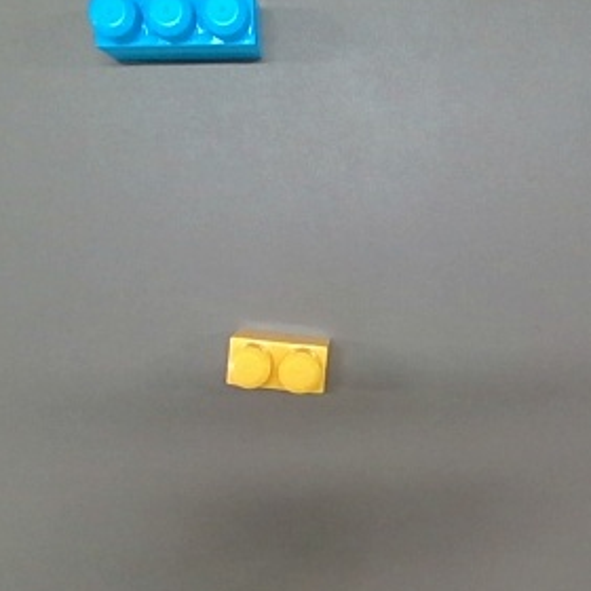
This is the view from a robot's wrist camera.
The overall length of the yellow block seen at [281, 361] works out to 62 mm.
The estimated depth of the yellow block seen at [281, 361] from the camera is 519 mm.
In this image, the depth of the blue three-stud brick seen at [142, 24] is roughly 474 mm.
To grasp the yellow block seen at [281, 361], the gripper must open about 35 mm.
